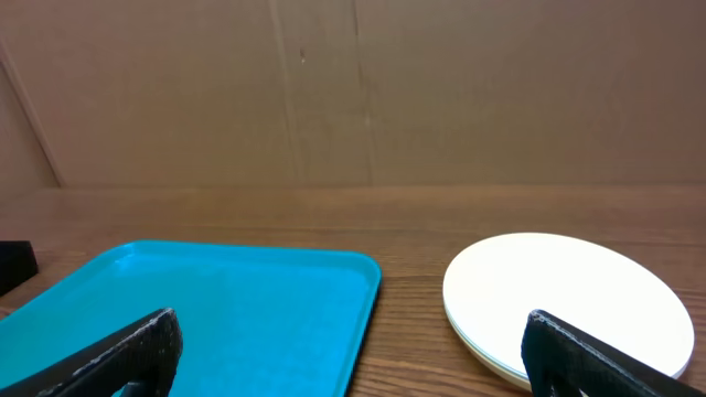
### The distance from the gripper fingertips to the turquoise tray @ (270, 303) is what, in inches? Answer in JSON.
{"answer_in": 12.4}

